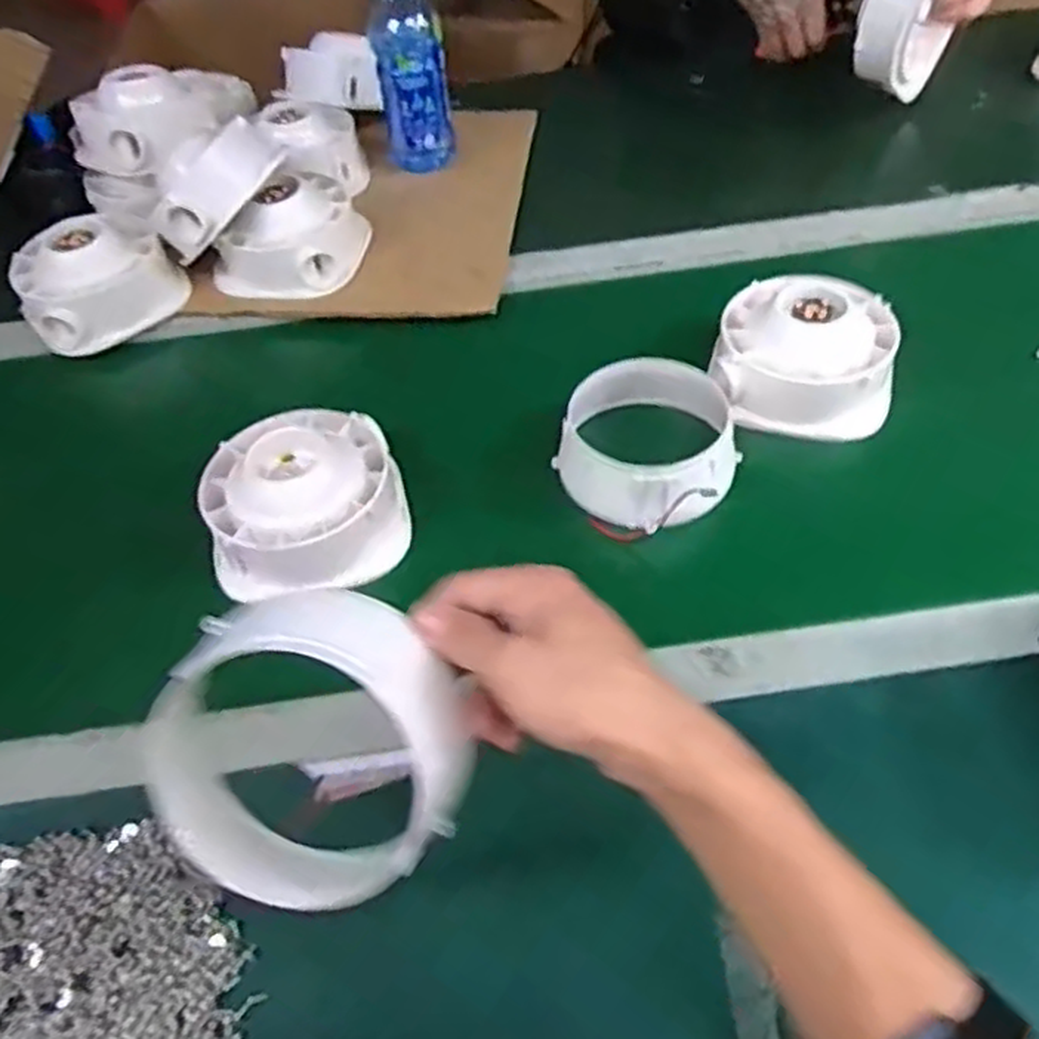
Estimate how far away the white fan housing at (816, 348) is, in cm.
65.6
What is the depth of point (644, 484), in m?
0.58
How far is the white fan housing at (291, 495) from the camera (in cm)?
61.2
